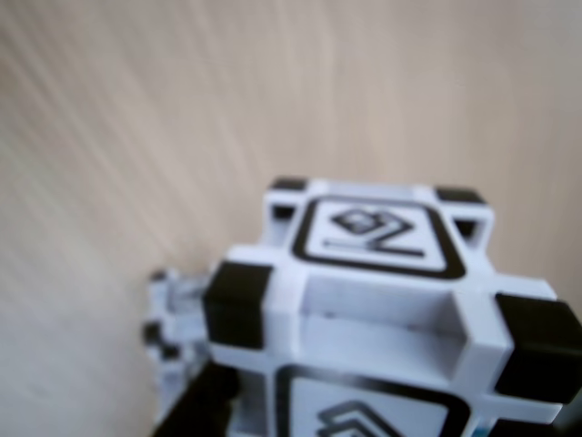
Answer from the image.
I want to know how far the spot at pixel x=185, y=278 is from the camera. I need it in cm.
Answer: 18 centimeters.
